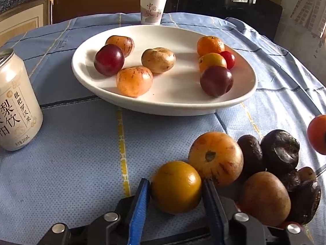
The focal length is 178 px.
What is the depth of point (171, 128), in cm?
18.1
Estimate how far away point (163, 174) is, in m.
0.113
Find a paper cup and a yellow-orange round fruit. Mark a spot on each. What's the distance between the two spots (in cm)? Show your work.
Paper cup: at (153, 9), depth ≈ 35.8 cm
Yellow-orange round fruit: at (177, 191), depth ≈ 10.7 cm
Difference in the image plane ≈ 36.3 cm
Depth difference = 35.8 - 10.7 = 25.1 cm
Straight-line distance = √(difference in the image plane² + depth difference²) = √(36.3² + 25.1²) = 44.1 cm
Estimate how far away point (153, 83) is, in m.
0.211
